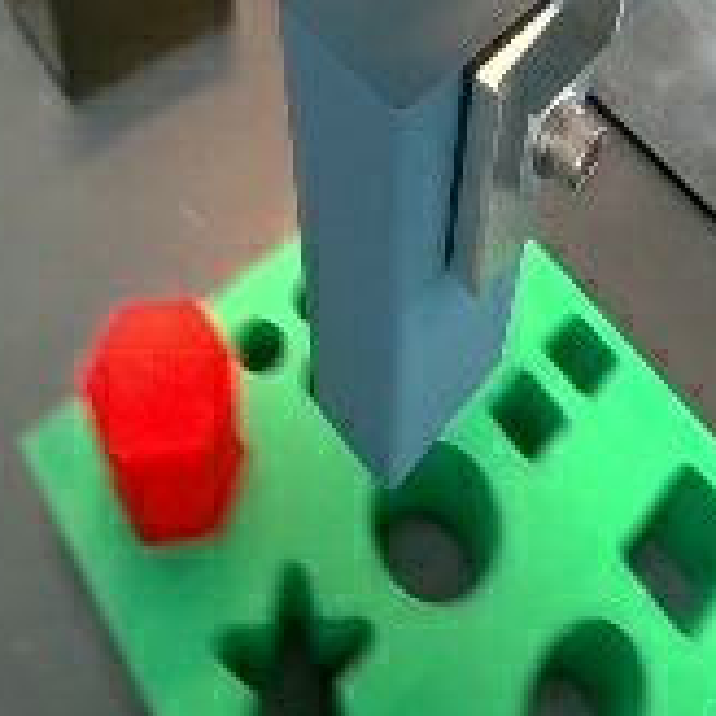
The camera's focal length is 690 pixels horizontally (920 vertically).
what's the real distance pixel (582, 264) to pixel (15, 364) roughly 31.1 cm
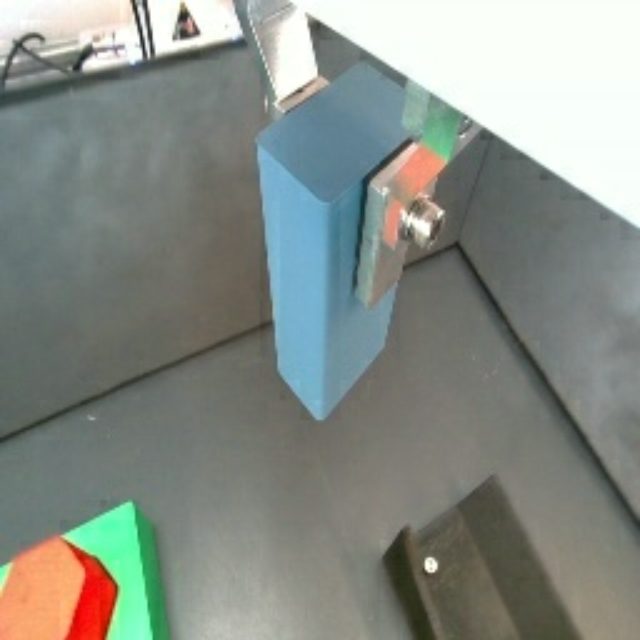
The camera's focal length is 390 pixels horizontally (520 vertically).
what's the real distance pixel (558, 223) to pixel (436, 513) roughly 26.8 cm
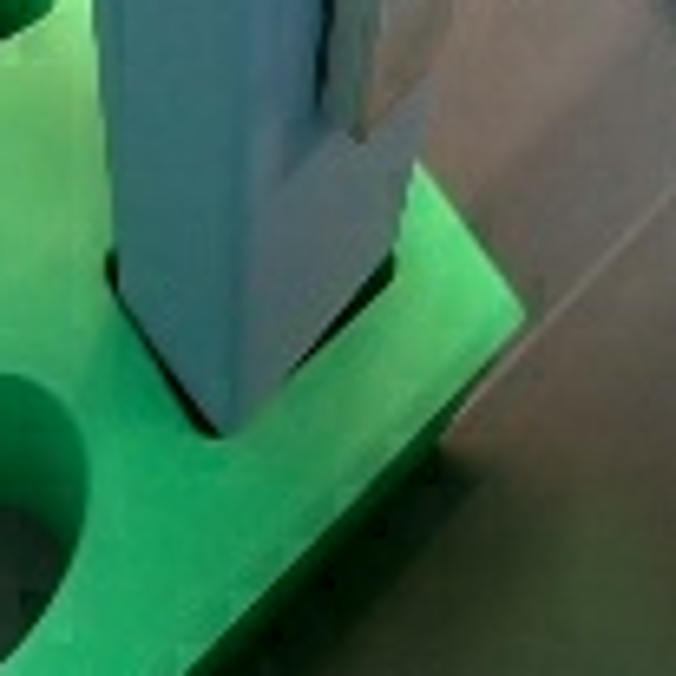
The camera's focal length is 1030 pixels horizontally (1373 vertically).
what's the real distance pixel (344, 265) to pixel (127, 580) roughly 5.4 cm
